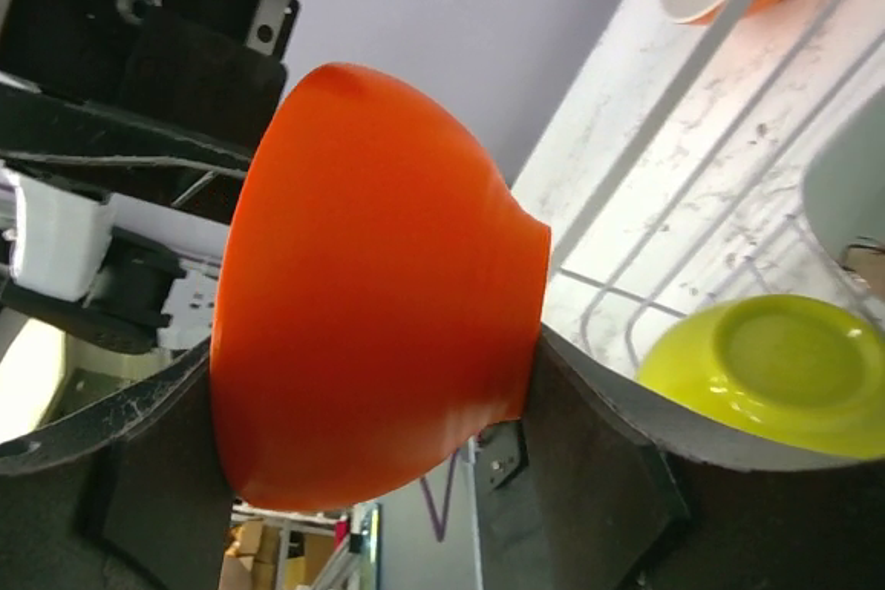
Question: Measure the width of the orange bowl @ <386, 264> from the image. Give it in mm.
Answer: about 65 mm

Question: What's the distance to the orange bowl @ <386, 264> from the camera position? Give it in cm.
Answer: about 11.1 cm

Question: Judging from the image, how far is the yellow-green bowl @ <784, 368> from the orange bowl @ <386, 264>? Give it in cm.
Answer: about 16.2 cm

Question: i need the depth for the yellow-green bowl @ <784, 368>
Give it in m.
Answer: about 0.197 m

